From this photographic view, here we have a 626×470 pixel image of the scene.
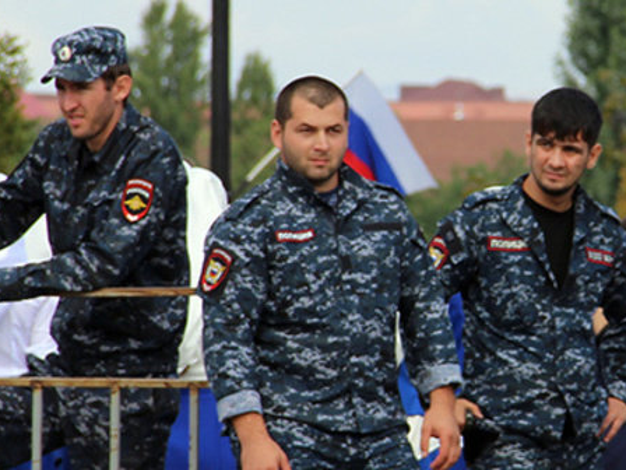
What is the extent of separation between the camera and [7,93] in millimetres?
31694

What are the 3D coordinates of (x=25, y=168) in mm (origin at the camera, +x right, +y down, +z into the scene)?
(-1002, -232, 8607)

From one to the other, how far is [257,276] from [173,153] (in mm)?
1556

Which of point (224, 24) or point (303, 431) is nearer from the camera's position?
point (303, 431)

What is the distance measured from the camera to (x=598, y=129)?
8.39 m

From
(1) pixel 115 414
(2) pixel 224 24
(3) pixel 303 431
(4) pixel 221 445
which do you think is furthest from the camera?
(2) pixel 224 24

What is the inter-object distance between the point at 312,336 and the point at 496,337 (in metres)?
1.51

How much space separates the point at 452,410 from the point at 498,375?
46.4 inches

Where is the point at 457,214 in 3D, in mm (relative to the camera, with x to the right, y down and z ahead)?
(494, -69, 8416)

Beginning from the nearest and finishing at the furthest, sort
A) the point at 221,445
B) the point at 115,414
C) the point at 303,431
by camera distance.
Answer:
the point at 303,431 < the point at 115,414 < the point at 221,445

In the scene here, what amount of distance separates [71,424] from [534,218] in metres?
1.73

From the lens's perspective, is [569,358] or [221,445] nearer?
[569,358]

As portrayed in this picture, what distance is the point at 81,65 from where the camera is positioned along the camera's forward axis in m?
8.15

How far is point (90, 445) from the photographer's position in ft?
27.4

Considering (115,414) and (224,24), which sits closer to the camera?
(115,414)

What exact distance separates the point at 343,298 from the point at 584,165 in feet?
5.78

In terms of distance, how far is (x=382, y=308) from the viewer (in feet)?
22.8

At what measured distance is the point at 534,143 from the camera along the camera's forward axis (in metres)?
8.36

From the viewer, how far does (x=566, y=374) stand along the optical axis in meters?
8.15

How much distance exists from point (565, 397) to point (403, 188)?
6562 millimetres

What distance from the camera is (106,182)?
322 inches

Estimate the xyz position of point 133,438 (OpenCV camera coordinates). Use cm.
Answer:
(-61, 69, 842)

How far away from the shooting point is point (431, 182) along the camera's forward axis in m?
15.5
